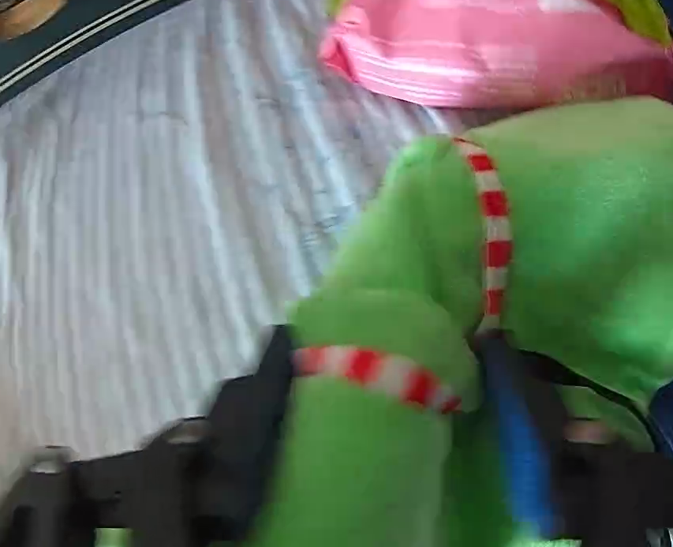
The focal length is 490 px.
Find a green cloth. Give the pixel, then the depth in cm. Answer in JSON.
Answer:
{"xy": [607, 234], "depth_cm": 11.9}

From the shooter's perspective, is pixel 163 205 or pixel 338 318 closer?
pixel 338 318

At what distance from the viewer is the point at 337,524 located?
0.076m

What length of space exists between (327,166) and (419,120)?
0.152ft

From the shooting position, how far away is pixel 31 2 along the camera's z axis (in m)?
0.205

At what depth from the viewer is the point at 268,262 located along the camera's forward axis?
0.626ft

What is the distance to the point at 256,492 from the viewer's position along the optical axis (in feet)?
0.252

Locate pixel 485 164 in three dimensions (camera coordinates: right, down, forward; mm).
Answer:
(41, -30, 127)

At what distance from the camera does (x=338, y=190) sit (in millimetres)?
200

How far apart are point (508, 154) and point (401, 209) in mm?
35

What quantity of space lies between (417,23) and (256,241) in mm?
112

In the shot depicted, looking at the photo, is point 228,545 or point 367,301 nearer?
point 228,545

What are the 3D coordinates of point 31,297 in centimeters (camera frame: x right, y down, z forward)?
(-14.8, 1.6, 20.2)

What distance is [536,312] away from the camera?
0.128m

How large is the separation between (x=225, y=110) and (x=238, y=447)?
0.629 feet

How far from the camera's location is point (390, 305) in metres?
0.108

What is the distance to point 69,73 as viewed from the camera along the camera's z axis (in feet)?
0.899

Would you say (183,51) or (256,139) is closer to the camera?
(256,139)

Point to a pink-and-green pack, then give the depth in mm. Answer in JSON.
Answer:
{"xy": [505, 37], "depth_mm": 167}
